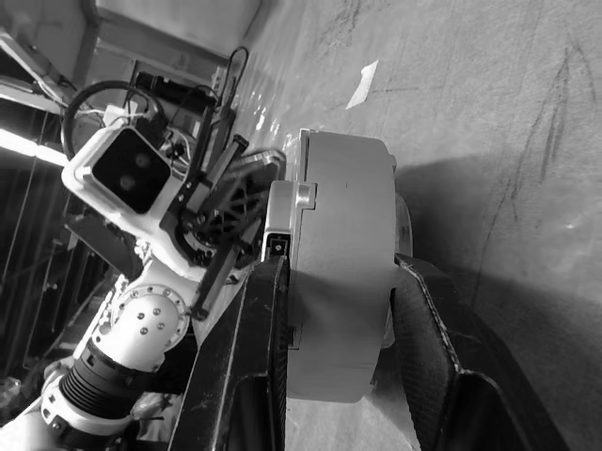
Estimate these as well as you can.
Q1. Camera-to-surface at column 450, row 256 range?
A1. Estimated at 12.4 centimeters.

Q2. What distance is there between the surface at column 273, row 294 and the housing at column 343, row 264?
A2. Straight line: 2.2 centimeters.

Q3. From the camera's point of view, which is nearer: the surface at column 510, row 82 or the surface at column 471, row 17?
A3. The surface at column 510, row 82.

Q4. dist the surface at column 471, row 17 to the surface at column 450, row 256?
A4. Approximately 9.8 centimeters.

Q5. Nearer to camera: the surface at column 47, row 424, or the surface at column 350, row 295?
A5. The surface at column 350, row 295 is nearer the lens.

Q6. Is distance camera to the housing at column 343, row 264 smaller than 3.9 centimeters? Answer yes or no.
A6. No.

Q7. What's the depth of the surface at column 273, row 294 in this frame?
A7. Roughly 7.7 centimeters.

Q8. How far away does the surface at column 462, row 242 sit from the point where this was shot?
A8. It's about 12.1 centimeters away.

